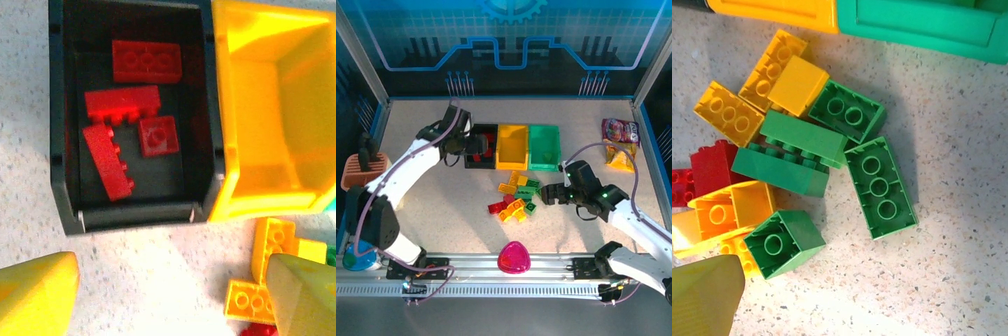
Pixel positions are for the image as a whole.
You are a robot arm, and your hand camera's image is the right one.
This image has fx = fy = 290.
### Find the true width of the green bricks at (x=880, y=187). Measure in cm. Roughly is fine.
3 centimetres

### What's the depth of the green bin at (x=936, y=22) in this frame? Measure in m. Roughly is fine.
0.18 metres

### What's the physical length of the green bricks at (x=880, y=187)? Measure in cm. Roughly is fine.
6 centimetres

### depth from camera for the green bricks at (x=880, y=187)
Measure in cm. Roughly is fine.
20 centimetres

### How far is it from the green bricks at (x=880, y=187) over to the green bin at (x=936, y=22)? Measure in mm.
114 millimetres

